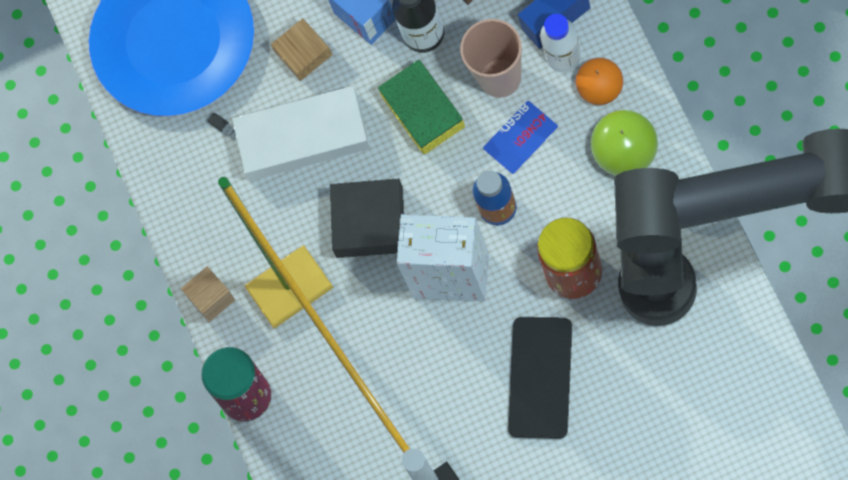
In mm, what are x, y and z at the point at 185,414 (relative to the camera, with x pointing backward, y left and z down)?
(-4687, 376, 275)

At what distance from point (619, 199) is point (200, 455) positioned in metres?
1.476

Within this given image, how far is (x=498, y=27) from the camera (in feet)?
12.154

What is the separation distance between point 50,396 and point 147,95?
1024 millimetres

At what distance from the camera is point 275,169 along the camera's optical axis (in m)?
3.769

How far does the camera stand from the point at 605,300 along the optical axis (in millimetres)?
3682

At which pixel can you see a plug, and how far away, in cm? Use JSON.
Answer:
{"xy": [220, 124], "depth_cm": 380.8}

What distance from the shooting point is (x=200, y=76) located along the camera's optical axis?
150.92 inches

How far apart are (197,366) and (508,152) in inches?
43.54

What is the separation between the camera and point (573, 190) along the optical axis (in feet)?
12.233

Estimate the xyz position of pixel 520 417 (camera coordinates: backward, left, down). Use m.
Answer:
(-3.644, -0.118, 0.217)

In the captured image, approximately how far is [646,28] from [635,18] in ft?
3.268

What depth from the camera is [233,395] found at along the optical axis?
3581mm

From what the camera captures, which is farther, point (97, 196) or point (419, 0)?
point (97, 196)

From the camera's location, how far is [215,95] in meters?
3.812

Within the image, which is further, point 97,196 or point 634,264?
point 97,196

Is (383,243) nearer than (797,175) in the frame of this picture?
No

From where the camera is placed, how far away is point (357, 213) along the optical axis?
3.717 metres

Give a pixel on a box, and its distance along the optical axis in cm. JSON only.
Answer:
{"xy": [301, 133], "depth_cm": 376.3}
